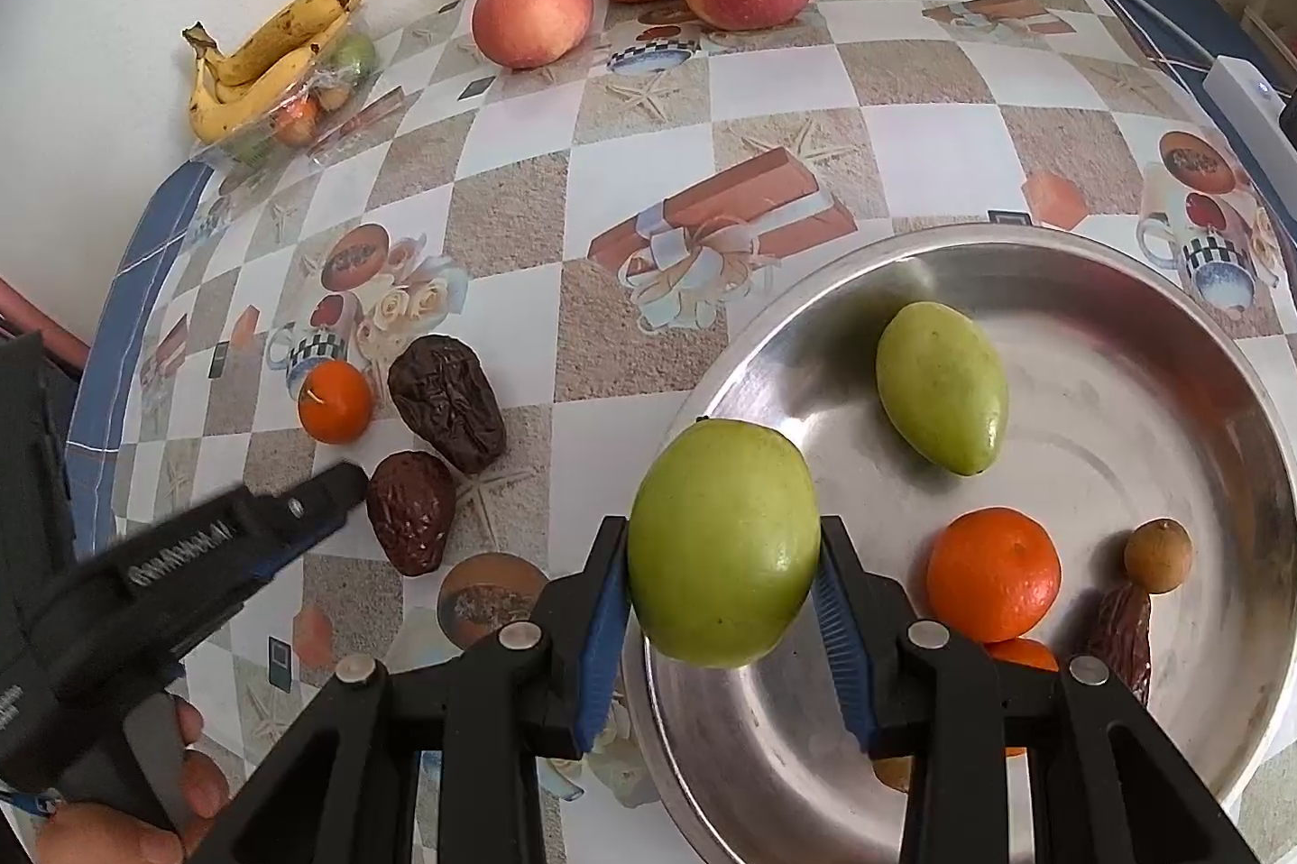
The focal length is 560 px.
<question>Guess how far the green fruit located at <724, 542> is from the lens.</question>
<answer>The camera is 9.7 cm from the green fruit located at <724, 542>.</answer>
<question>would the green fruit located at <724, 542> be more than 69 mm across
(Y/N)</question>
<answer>N</answer>
